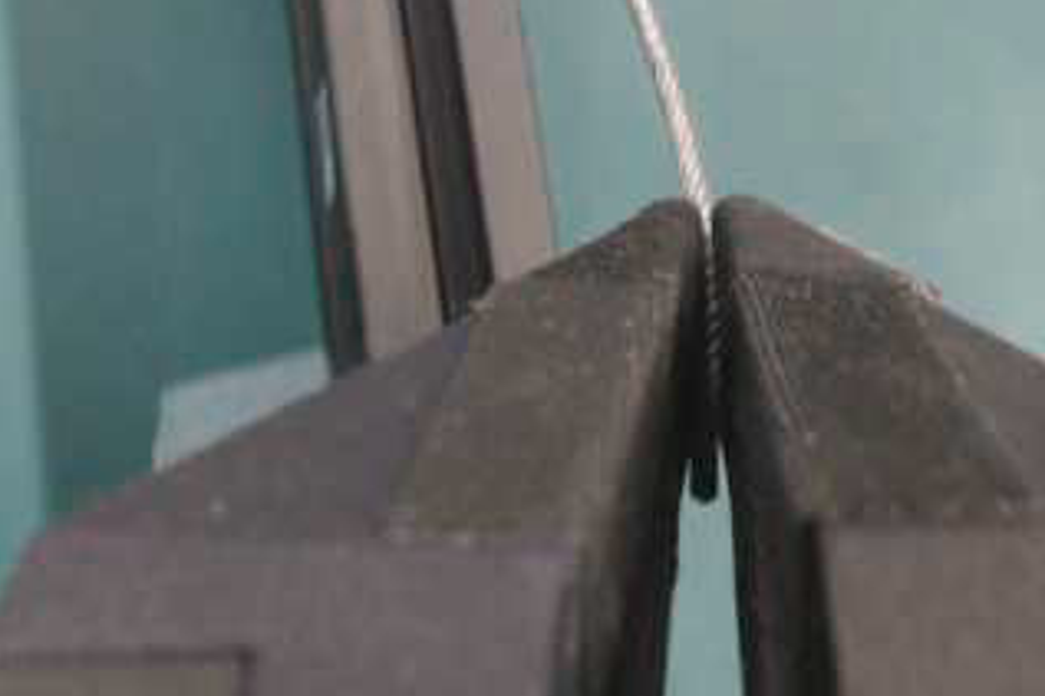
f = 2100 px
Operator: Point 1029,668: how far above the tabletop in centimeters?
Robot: 15.4 centimeters
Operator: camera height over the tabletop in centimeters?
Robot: 21.1 centimeters
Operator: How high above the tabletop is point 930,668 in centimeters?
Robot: 15.3 centimeters
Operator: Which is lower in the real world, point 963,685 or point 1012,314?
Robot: point 1012,314
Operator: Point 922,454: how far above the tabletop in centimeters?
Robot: 14.2 centimeters
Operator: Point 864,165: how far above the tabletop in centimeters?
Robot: 0.0 centimeters
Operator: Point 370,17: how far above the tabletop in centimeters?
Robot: 3.6 centimeters
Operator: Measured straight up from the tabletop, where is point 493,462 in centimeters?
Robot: 13.7 centimeters
